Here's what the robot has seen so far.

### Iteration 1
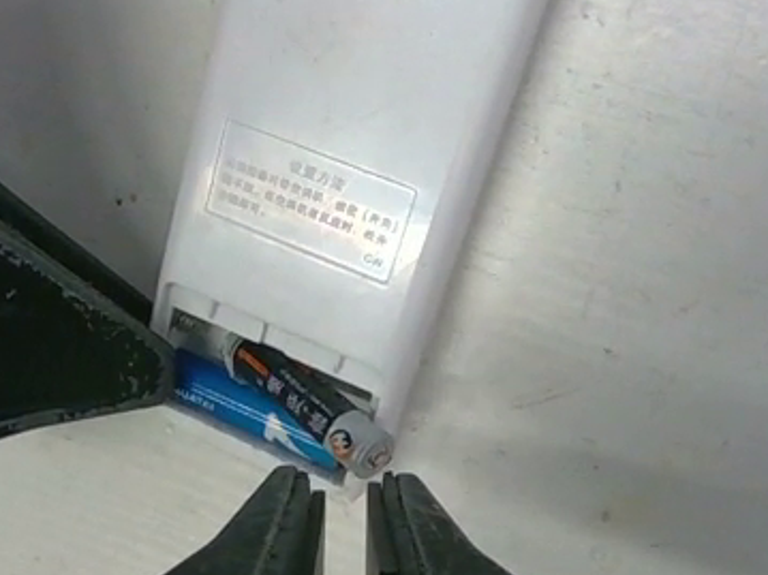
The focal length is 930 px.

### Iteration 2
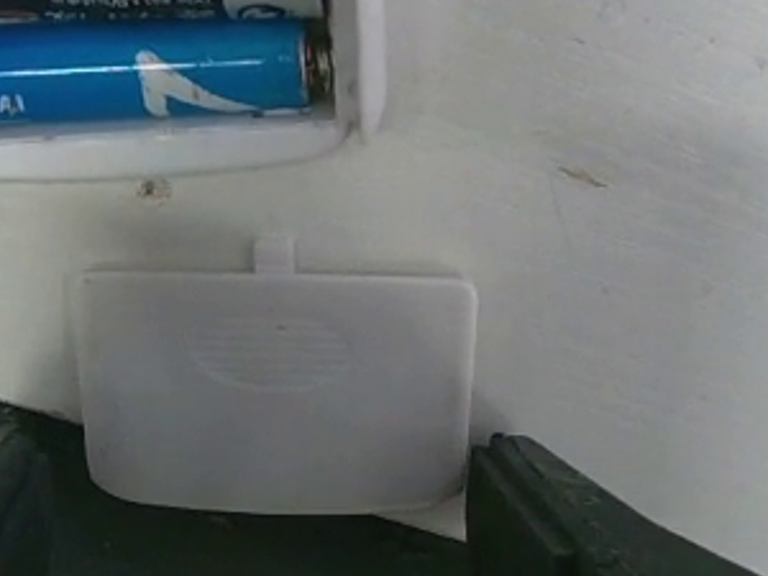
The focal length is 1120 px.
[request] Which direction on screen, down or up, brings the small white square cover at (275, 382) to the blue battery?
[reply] up
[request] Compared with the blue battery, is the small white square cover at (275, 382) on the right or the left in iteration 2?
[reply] right
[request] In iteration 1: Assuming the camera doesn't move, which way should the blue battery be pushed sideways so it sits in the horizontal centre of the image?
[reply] right
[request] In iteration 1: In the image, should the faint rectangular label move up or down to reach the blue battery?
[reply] down
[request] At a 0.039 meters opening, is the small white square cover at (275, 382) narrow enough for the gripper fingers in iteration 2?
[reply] no
